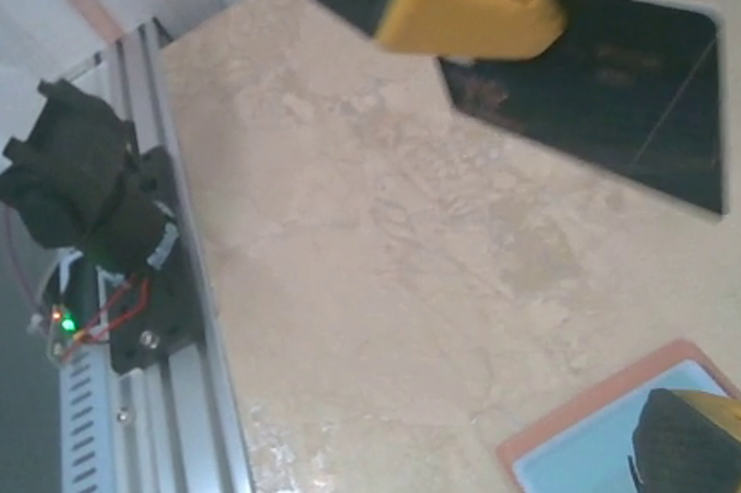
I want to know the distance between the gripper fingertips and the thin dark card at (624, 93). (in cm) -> 10cm
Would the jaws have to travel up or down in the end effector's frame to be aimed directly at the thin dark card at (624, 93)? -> up
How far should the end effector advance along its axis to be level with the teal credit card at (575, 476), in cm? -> 14cm
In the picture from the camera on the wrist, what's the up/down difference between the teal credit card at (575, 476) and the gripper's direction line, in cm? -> 18cm down
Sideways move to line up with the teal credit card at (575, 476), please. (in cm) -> 12cm to the right
